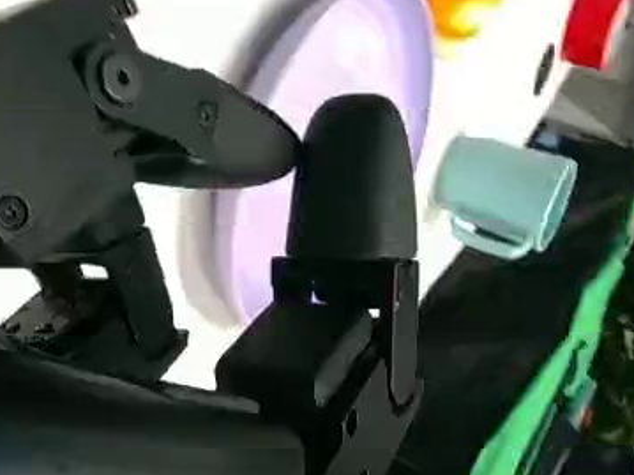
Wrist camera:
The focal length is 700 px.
distance pixel [573, 241] and the plate at [355, 50]
[centimetres] Answer in JSON.
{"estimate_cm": 82.5}
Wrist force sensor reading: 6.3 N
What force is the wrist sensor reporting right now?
6.3 N
What distance separates pixel [274, 218] from the camera? [centimetres] Answer in JSON.
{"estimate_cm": 35.5}
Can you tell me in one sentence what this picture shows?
A black robotic gripper is seen close up over a white surface with a pale purple plate, a light teal mug and a few colourful items near the edges.
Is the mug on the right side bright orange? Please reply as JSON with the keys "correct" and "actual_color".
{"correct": false, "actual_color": "light teal"}
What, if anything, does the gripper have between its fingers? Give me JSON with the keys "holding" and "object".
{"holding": false, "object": null}
Which is nearer to us in this shot, the mug at [504, 196] or the plate at [355, 50]? Answer in JSON.
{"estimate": "plate"}
What is the direct line distance between pixel [528, 285] and the mug at [504, 196]? [centimetres] Answer in JSON.
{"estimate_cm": 56.1}
